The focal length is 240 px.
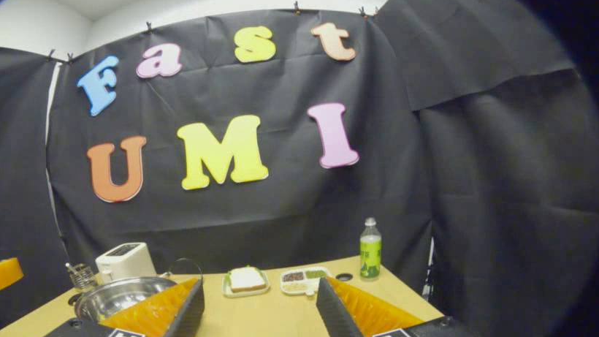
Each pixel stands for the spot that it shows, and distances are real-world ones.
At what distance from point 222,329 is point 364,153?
91.5 centimetres

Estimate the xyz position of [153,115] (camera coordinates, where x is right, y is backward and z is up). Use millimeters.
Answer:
(-647, -897, 297)

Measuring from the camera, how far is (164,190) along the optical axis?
87.0 cm

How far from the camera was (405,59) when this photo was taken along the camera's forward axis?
100.7cm

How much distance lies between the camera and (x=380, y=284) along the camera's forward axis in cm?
57.9

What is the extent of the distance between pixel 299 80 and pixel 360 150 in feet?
1.487

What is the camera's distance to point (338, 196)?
3.253ft

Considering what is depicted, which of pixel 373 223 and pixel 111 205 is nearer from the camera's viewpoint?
pixel 373 223

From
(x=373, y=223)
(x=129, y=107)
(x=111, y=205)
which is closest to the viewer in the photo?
(x=373, y=223)

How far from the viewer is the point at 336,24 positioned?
3.656ft

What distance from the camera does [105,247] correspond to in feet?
2.391

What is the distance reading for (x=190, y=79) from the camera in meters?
0.967

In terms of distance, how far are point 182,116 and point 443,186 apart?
3.919ft

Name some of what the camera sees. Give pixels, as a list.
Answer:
- pot (117, 294)

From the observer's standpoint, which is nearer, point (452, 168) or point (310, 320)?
point (310, 320)

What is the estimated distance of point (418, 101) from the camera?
3.193 feet

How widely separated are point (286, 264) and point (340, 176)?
48.6 centimetres

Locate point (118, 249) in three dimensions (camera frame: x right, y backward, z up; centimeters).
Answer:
(-60.5, -57.8, -30.3)
